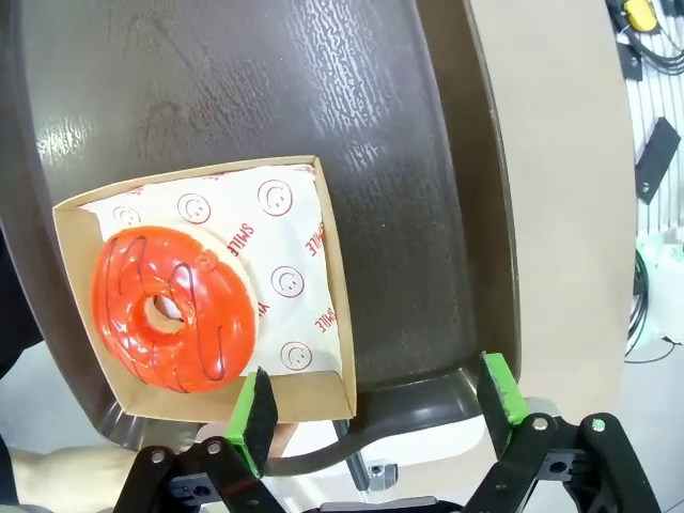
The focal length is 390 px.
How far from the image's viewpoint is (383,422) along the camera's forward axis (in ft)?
0.73

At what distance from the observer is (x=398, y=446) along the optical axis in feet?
1.64

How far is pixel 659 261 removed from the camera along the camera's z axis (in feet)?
1.73

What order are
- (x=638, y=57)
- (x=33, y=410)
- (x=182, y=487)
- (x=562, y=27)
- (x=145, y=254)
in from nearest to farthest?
(x=182, y=487), (x=145, y=254), (x=562, y=27), (x=638, y=57), (x=33, y=410)

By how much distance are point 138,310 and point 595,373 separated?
1.915ft

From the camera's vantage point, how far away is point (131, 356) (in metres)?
0.17

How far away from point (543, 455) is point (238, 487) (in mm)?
74

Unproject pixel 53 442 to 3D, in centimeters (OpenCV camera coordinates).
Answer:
(-195.2, 123.6, 190.0)

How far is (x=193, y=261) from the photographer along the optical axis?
0.537ft

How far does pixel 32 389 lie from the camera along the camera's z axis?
1752mm

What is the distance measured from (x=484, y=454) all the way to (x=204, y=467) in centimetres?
56.6

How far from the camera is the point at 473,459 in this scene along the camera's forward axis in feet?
1.73

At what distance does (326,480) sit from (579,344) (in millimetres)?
429

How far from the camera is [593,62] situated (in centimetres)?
33.3

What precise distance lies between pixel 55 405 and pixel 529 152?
101.54 inches

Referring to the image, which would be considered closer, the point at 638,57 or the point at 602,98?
the point at 602,98

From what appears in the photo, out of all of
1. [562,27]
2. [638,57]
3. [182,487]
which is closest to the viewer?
[182,487]

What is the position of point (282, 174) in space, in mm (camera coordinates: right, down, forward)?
(-26, -38, 168)

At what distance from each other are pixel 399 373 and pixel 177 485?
167mm

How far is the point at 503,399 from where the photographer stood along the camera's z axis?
0.11 metres

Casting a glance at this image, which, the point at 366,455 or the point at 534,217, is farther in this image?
the point at 366,455

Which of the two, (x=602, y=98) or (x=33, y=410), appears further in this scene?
(x=33, y=410)

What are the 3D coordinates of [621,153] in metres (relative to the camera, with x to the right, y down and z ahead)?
(0.337, -0.130, 0.366)
